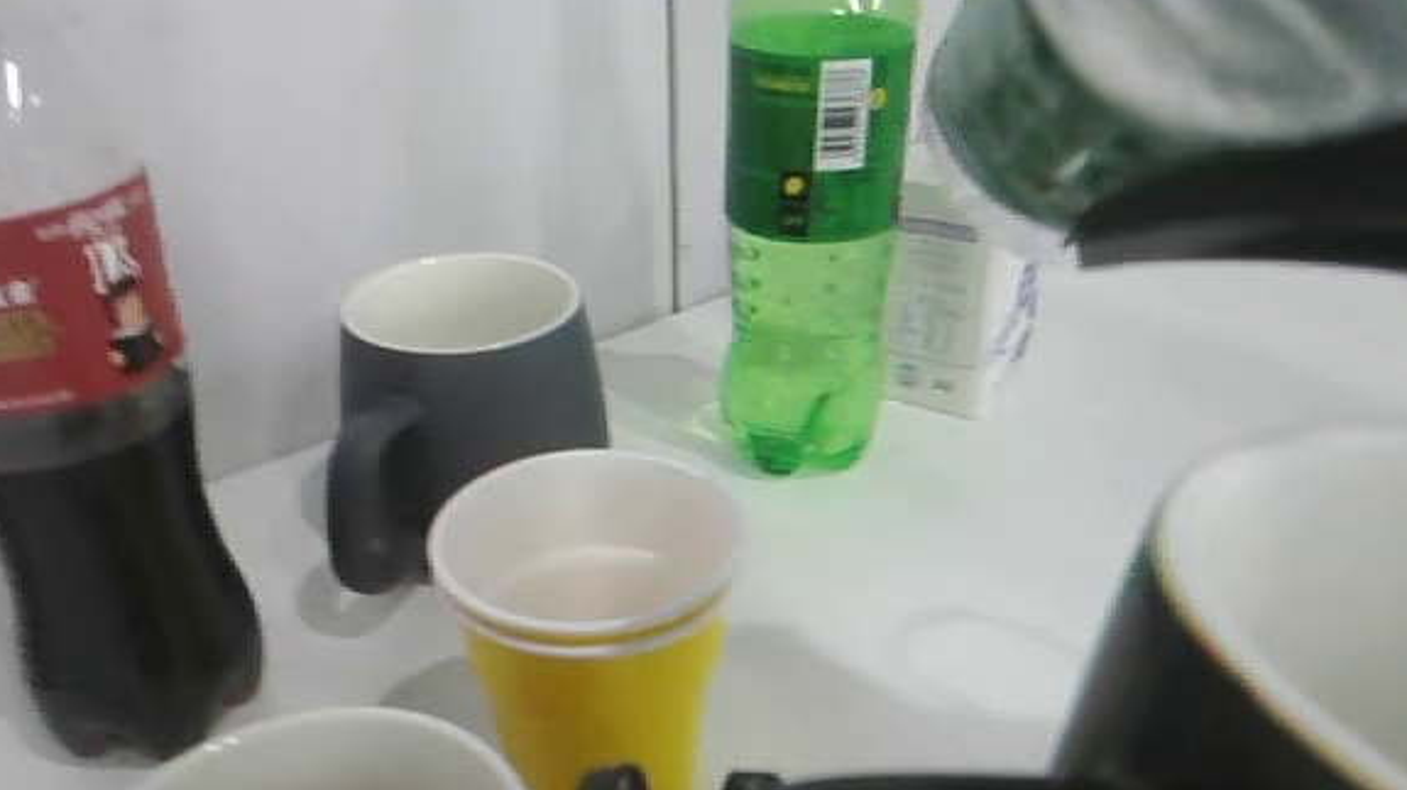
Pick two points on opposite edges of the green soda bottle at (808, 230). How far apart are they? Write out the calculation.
Real size ≈ 5.5 cm
Endpoints: (730, 229), (892, 233)
Apparent size = √((892 - 730)² + (233 - 229)²) = 162 px
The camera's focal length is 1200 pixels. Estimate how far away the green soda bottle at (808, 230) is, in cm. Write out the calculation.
Distance from the camera = focal length · real size / apparent size = 1200 · 5.5 / 162 = 40.7 cm
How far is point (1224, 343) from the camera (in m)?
0.54
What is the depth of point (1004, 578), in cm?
39.8
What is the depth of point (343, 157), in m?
0.45
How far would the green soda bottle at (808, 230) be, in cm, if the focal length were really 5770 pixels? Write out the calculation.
Distance from the camera = focal length · real size / apparent size = 5770 · 5.5 / 162 = 195.9 cm
